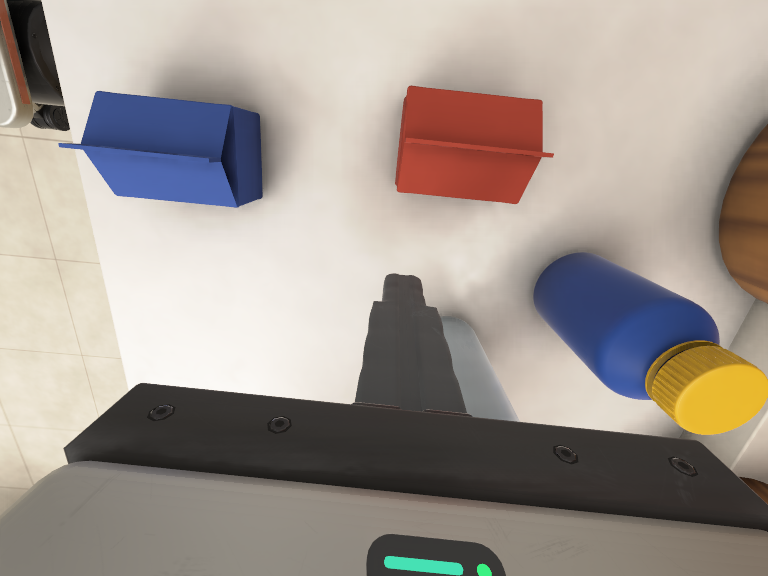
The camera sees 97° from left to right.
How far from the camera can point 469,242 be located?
0.277m

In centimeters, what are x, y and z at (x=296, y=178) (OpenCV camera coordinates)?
(-6.7, -8.3, 26.0)

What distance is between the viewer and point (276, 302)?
0.979 ft

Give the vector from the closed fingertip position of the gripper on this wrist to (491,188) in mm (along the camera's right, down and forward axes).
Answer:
(56, -64, 3)

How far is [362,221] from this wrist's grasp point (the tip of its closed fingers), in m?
0.089

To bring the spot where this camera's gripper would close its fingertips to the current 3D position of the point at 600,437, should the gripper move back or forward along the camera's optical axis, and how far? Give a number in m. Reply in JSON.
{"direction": "back", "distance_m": 0.133}

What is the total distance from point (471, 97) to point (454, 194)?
0.178 feet

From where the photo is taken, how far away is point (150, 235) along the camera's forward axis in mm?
277

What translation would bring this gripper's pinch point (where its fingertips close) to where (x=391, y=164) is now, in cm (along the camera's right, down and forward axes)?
(-0.5, -9.6, 4.8)

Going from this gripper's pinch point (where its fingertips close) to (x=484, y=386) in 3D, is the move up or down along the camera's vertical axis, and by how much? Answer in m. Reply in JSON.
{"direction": "down", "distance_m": 0.058}

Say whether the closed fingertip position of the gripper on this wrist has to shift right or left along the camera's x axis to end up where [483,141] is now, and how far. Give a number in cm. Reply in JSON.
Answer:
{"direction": "right", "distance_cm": 4.5}

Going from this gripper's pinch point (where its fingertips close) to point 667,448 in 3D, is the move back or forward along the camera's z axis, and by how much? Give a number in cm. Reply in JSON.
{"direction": "back", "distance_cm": 13.4}

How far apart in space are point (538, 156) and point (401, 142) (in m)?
0.078

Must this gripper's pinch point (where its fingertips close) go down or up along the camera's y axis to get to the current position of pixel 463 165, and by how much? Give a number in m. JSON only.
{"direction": "up", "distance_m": 0.074}

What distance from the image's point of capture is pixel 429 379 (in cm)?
10.6

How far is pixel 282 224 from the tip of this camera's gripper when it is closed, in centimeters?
12.5

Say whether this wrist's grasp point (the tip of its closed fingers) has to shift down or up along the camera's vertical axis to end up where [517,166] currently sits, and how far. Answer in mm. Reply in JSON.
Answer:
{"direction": "up", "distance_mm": 73}

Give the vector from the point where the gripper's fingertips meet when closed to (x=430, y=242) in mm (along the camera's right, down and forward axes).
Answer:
(27, -40, 70)

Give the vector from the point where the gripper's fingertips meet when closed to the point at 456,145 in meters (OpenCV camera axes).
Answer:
(0.027, -0.077, -0.031)

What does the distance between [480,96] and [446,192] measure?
56 millimetres
